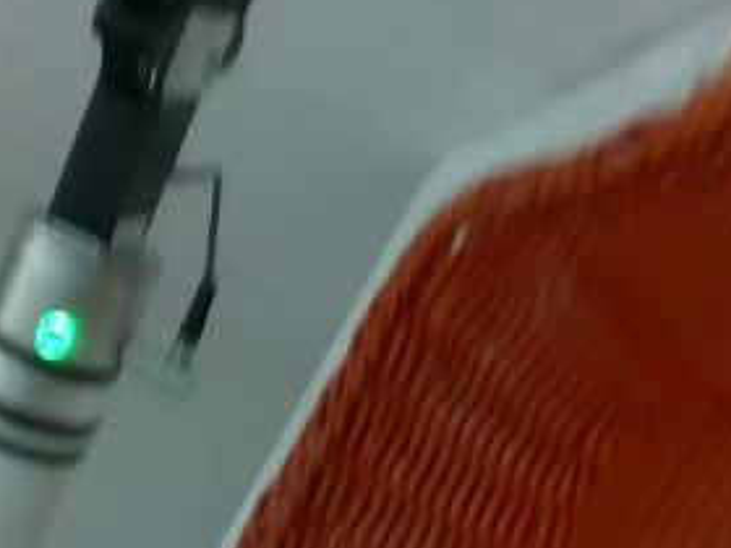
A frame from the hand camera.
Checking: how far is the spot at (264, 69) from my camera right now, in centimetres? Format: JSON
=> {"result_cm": 102.2}
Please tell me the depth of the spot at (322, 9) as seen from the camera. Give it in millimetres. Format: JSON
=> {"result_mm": 908}
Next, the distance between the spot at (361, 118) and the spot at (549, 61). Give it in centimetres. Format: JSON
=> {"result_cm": 20.7}
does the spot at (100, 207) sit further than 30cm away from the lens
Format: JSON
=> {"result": true}
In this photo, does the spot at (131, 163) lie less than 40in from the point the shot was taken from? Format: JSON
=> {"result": true}
